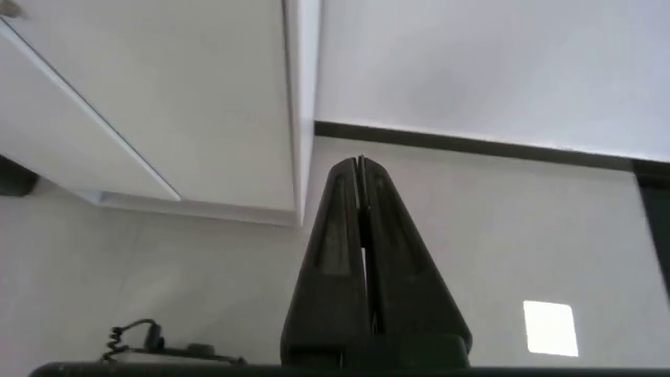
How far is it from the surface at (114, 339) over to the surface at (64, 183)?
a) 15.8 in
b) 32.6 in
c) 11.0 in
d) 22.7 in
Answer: a)
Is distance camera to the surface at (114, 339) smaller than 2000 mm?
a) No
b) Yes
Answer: b)
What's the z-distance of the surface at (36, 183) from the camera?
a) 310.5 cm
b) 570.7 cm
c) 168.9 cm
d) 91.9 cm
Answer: d)
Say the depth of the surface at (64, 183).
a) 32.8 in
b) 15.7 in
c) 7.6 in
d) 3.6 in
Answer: a)
